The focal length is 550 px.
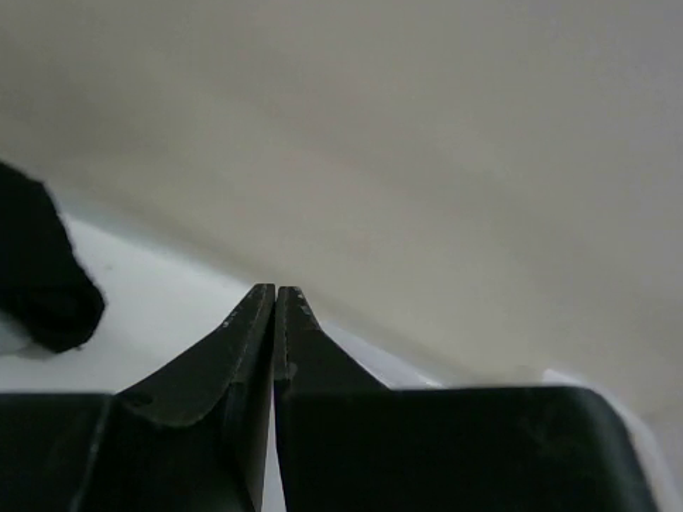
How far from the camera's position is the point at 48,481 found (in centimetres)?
3.0

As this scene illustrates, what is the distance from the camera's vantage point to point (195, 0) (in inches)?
18.12

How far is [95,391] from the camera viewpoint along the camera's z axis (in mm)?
504

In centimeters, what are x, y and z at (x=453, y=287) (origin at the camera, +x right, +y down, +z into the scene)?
(14.2, 3.9, 72.1)

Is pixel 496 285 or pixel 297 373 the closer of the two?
pixel 297 373

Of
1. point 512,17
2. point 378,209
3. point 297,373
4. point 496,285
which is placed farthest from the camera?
point 496,285

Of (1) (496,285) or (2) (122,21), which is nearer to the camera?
(2) (122,21)

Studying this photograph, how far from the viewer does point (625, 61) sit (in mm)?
498

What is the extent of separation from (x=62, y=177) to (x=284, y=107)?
281 mm

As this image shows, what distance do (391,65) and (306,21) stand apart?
0.087 m

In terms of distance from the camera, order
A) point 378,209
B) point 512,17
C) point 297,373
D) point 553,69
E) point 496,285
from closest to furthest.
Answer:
point 297,373 < point 512,17 < point 553,69 < point 378,209 < point 496,285

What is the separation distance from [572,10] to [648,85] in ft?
0.360

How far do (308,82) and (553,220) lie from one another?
31.8 centimetres

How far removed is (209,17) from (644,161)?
1.467 feet

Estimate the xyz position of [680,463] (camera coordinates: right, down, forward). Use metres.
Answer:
(0.509, 0.312, 0.881)

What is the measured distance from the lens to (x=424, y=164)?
0.582 metres

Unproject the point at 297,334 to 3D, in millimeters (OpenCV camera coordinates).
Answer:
(-9, 15, 105)

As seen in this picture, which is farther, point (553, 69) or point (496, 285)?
point (496, 285)

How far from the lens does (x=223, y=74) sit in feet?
1.676

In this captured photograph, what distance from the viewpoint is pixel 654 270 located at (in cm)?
68.7

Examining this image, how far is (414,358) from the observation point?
2.708ft

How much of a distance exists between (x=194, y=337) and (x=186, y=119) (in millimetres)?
240

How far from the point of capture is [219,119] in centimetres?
54.7
